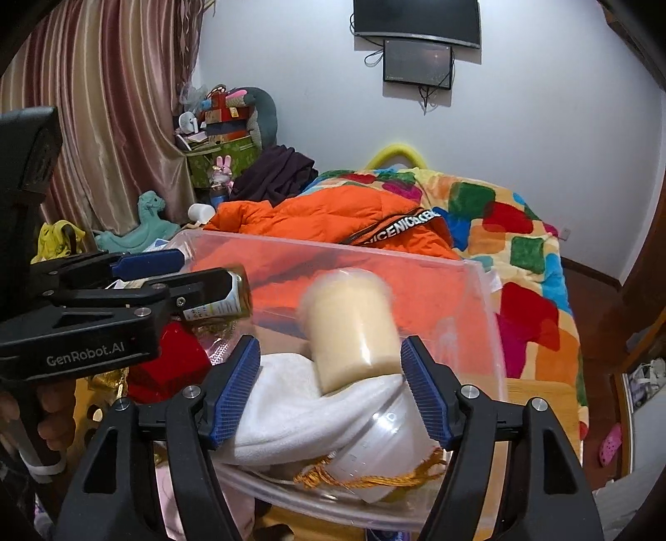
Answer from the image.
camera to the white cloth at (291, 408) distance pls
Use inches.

4.0 in.

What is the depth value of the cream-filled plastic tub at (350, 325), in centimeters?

13.5 cm.

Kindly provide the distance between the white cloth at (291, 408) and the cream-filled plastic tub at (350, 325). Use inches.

2.1 in.

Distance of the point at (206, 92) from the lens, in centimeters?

149.6 cm.

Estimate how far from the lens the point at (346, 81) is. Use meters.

1.274 m.

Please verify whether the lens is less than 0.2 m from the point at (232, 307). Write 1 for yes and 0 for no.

1

